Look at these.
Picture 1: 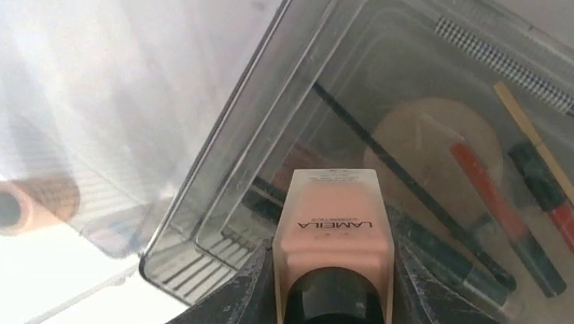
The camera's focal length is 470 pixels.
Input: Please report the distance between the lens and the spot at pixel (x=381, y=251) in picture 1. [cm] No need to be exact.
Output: 12 cm
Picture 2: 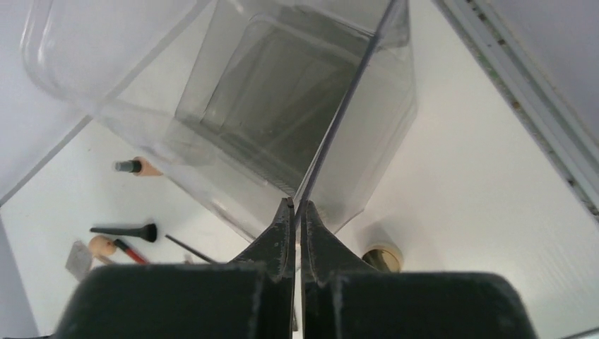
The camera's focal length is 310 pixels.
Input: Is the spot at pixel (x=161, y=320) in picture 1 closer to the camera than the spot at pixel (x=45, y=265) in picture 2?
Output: Yes
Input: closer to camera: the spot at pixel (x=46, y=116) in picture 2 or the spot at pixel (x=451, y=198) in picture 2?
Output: The spot at pixel (x=451, y=198) in picture 2
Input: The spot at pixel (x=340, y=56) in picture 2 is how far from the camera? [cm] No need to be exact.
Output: 43 cm
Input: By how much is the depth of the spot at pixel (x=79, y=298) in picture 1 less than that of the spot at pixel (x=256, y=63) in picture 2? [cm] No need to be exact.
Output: 8 cm
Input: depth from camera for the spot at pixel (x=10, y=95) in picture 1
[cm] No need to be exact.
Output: 37 cm
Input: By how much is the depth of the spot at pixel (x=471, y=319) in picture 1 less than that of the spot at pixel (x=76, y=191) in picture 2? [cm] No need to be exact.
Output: 61 cm
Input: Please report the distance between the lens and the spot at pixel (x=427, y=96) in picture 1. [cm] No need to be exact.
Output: 28 cm
